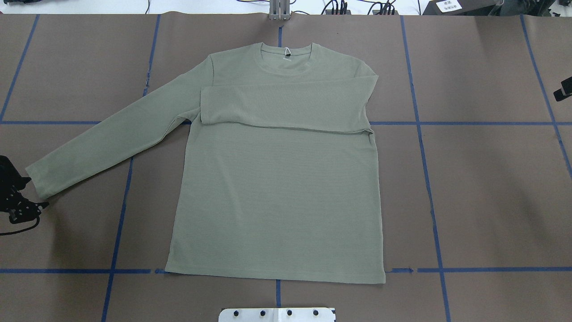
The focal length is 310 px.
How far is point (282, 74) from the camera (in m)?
0.956
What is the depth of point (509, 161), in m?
0.862
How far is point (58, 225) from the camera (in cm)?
79.1
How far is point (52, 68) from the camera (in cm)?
95.4
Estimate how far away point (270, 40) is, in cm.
100.5
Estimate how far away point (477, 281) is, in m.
0.759
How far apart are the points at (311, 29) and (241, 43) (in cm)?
23.2
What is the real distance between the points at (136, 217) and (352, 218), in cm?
55.3
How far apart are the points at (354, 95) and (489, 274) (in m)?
0.580
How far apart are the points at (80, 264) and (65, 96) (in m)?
0.496
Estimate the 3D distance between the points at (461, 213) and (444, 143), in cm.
19.8
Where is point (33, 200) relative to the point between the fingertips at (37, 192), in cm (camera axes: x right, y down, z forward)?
-1.8, 2.1, 1.0
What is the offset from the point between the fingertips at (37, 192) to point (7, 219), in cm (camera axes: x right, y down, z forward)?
-6.8, 6.7, -0.9
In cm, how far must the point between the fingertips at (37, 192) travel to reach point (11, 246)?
13.7
